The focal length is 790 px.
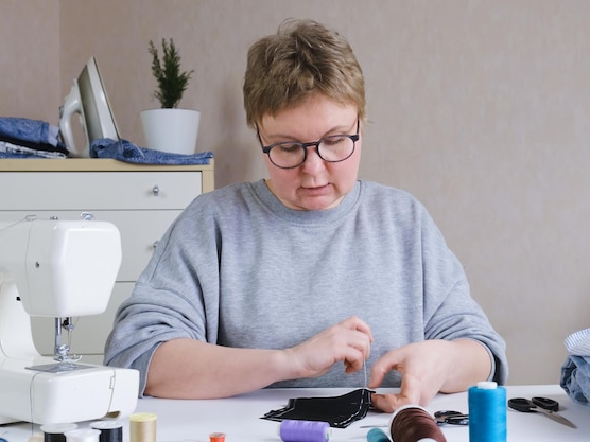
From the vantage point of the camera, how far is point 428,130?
2.95 m

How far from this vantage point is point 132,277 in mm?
2533

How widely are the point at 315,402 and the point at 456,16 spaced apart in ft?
6.93

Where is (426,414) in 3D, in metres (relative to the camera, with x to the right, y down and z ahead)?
(0.15, 0.23, 0.92)

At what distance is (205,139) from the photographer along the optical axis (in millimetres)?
3018

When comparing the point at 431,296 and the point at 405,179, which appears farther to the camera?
the point at 405,179

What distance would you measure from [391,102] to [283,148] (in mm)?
1646

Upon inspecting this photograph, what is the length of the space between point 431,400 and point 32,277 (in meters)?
0.64

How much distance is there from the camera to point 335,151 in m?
1.40

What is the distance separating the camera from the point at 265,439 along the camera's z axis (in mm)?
1008

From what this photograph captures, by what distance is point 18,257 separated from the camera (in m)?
1.16

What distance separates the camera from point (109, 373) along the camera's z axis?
1.10 m

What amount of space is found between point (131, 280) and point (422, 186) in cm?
114

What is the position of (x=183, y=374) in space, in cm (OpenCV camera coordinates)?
(-18, 25, 128)

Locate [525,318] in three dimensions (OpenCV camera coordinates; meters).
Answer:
(0.85, 0.36, 2.91)

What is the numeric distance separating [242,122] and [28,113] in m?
0.83

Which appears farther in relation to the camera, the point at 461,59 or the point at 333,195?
the point at 461,59

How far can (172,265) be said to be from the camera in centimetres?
147

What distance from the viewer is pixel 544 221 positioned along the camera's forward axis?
290 centimetres

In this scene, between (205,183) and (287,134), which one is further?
(205,183)

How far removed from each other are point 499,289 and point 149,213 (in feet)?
4.33
